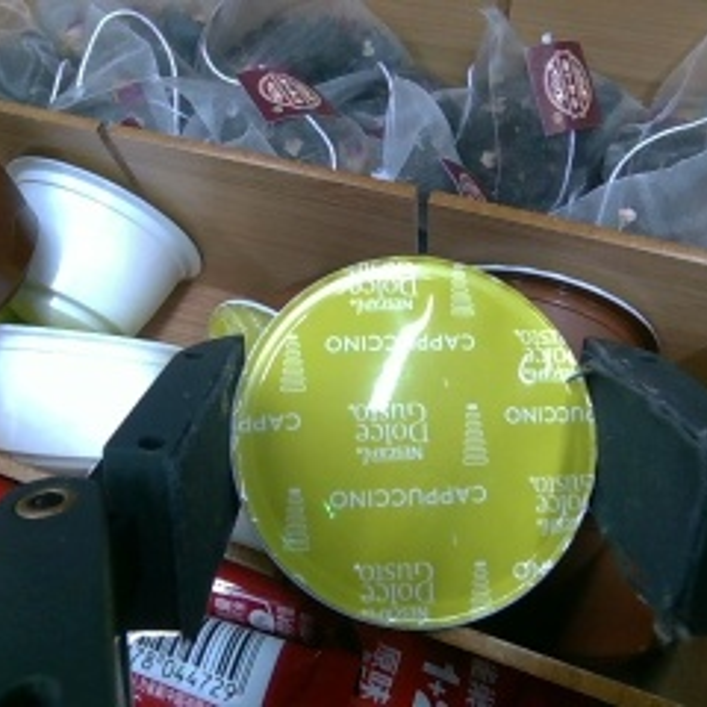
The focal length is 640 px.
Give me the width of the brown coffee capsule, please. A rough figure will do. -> 5 cm
